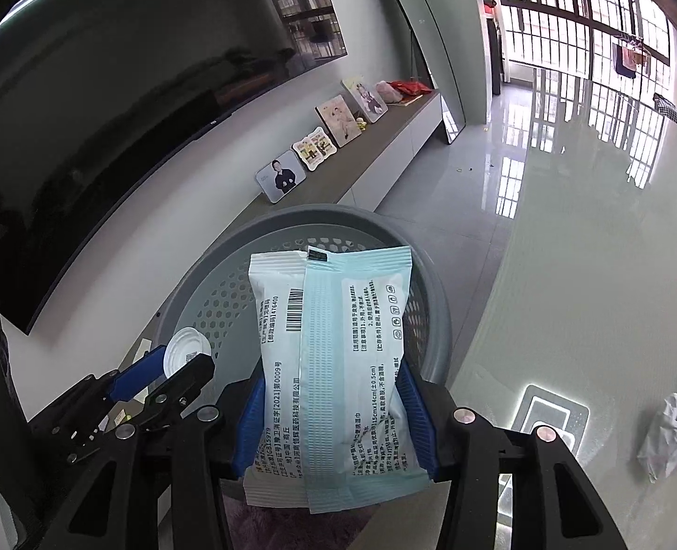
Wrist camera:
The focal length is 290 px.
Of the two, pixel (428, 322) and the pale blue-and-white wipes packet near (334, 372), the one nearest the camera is the pale blue-and-white wipes packet near (334, 372).
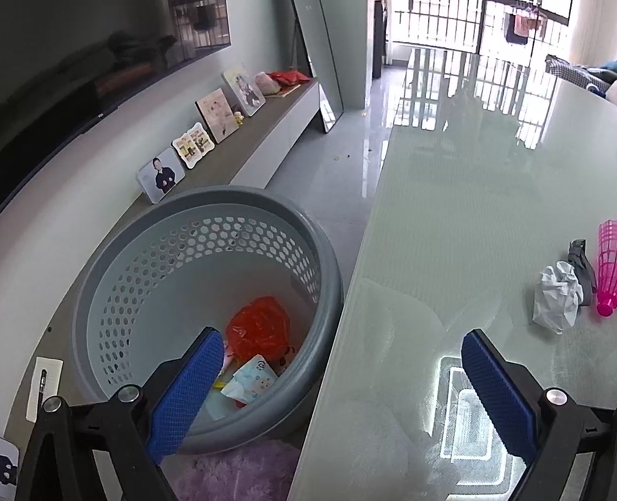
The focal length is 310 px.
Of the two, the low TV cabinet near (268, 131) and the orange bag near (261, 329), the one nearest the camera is the orange bag.
